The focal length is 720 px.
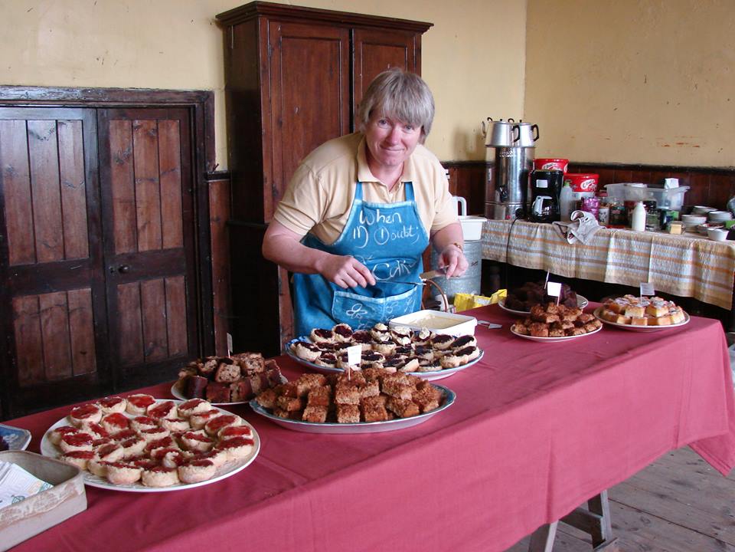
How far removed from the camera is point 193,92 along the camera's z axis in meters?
4.52

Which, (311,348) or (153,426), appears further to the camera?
(311,348)

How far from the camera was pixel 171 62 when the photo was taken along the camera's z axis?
14.5 ft

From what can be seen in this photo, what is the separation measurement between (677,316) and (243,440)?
1.80 meters

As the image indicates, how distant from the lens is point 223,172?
4762mm

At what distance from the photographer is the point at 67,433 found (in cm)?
152

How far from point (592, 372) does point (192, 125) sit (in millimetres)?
3299

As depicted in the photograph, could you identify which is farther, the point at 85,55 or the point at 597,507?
the point at 85,55

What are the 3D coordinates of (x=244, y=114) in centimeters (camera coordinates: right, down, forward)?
(-77, -101, 452)

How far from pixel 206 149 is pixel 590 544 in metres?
3.22

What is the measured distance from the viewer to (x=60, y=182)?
4152mm

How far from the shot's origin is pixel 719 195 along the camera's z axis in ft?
17.1

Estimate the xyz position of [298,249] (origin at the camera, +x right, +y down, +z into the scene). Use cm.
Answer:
(-23, -9, 246)

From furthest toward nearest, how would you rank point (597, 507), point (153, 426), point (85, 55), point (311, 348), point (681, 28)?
point (681, 28)
point (85, 55)
point (597, 507)
point (311, 348)
point (153, 426)

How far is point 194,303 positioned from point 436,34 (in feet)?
9.43

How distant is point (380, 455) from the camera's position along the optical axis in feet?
5.10

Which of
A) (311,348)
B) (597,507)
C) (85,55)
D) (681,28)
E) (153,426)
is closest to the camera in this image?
(153,426)

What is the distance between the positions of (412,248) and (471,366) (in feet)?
2.42

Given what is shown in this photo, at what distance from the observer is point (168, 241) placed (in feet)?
15.3

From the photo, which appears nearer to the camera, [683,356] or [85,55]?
[683,356]

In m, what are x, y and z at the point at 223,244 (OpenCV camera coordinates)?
(-0.97, -0.21, 4.86)

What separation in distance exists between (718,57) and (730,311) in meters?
1.91

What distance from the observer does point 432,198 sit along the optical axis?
282 centimetres
